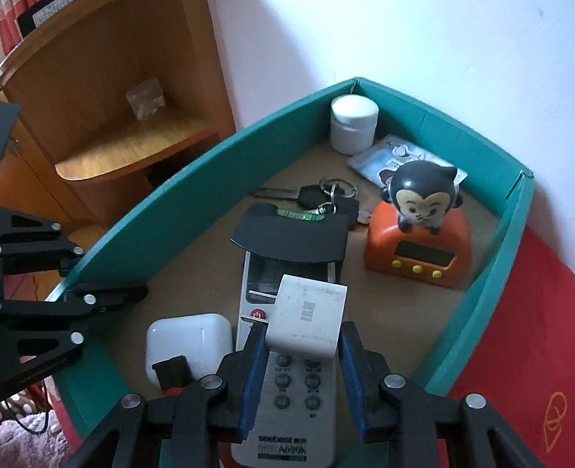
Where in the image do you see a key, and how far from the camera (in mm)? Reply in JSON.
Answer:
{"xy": [309, 195], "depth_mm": 203}

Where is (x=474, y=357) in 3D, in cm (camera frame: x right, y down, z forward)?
(11.6, 7.5, 12.8)

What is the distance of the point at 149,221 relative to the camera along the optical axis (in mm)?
156

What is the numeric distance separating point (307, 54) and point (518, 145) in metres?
0.247

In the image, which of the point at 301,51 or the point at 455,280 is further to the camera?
the point at 301,51

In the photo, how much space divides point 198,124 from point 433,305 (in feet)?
1.879

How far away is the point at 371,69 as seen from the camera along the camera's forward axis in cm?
23.1

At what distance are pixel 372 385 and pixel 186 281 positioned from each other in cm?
14.1

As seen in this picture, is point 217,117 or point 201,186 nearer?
point 201,186

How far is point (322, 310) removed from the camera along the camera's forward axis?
11.8 centimetres

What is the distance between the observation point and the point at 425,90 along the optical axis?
200 mm

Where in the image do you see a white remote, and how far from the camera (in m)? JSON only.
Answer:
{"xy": [287, 411], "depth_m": 0.112}

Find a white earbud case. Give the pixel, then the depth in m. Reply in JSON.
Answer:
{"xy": [189, 348], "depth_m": 0.128}

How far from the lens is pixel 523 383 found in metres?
0.109

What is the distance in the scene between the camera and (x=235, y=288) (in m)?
0.169

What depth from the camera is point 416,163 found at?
11.3 centimetres

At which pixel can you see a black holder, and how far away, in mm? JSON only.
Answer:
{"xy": [292, 237], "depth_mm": 143}

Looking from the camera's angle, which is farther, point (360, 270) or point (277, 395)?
point (360, 270)

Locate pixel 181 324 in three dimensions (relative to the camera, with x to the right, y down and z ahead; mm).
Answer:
(-59, 49, 138)

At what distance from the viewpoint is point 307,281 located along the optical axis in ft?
0.417

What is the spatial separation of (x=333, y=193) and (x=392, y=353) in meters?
0.115

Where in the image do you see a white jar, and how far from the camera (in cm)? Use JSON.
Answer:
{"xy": [354, 124], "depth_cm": 20.6}

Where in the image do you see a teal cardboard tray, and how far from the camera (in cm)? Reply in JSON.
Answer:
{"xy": [198, 171], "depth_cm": 16.6}
